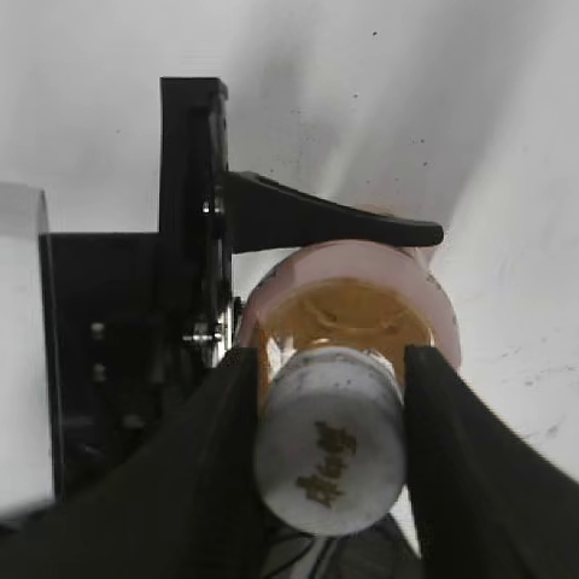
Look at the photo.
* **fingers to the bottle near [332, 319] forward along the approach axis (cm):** 3.0
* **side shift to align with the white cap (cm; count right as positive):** -0.1
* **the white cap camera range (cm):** 10.7
